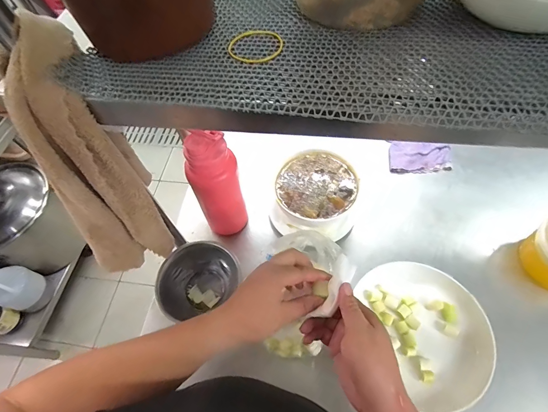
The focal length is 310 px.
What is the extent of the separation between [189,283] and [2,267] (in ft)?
3.846

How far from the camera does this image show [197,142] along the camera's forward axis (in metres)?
0.453

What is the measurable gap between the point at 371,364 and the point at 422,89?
26.4cm

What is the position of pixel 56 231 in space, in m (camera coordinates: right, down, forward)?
(-0.941, 0.111, 1.321)

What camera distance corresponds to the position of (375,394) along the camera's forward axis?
306mm

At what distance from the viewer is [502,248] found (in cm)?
61.9

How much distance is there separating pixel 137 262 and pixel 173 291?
16.4 cm

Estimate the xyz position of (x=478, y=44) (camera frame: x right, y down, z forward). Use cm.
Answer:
(17.4, -13.7, 25.9)

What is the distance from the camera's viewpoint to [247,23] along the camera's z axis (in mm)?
298

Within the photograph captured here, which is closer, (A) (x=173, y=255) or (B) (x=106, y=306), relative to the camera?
(A) (x=173, y=255)

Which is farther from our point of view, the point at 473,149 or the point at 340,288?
the point at 473,149

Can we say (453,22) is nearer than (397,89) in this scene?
No

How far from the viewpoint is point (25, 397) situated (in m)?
0.300

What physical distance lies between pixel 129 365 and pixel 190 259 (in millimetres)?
286

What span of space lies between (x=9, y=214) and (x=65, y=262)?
1.136 feet

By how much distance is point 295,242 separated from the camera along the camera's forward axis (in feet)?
1.730

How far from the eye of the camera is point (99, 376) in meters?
0.312

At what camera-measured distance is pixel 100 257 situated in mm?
410

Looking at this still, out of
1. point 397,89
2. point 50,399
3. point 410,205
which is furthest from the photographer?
point 410,205

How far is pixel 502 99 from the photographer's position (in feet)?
0.736

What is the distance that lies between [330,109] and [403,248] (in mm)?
483

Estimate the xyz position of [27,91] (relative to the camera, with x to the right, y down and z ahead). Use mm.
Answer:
(-206, -95, 255)

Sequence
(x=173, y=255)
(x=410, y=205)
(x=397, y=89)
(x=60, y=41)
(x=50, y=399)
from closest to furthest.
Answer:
(x=397, y=89), (x=60, y=41), (x=50, y=399), (x=173, y=255), (x=410, y=205)
